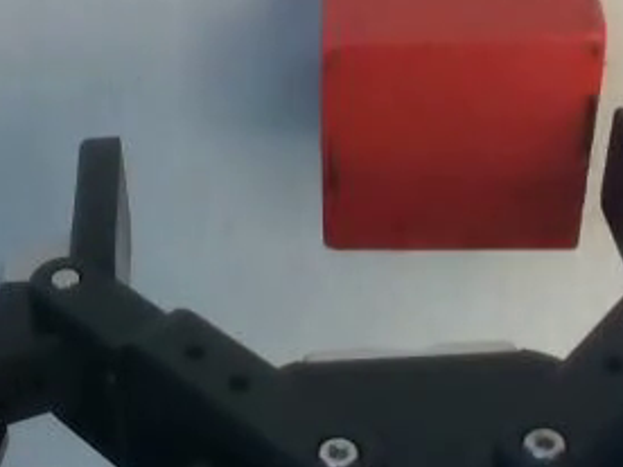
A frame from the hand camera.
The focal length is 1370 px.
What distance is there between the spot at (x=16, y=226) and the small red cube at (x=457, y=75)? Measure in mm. 136 millimeters
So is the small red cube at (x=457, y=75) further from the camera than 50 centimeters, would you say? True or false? false
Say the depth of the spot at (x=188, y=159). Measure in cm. 33 centimeters
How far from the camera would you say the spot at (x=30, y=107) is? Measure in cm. 32 centimeters
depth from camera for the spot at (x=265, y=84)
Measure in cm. 31 centimeters
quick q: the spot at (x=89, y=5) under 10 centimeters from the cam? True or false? false
